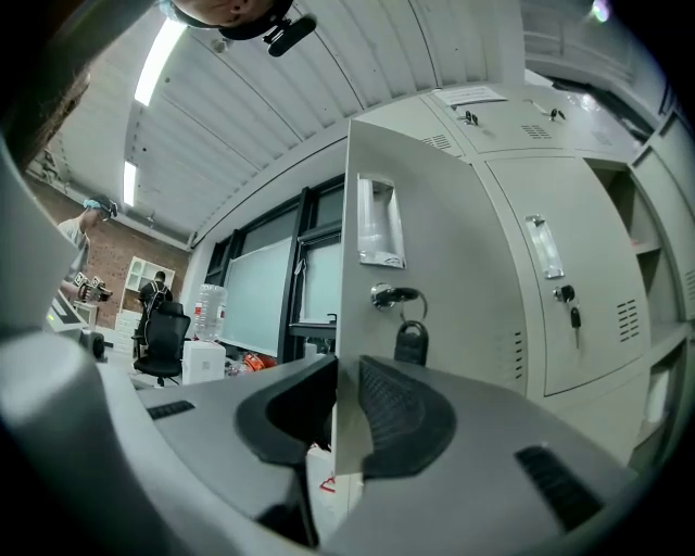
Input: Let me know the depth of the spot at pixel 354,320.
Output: 0.12 m, roughly.
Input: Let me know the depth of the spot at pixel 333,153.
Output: 1.36 m, roughly.
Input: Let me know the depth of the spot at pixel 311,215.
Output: 1.73 m, roughly.
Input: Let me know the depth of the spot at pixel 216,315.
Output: 1.10 m, roughly.
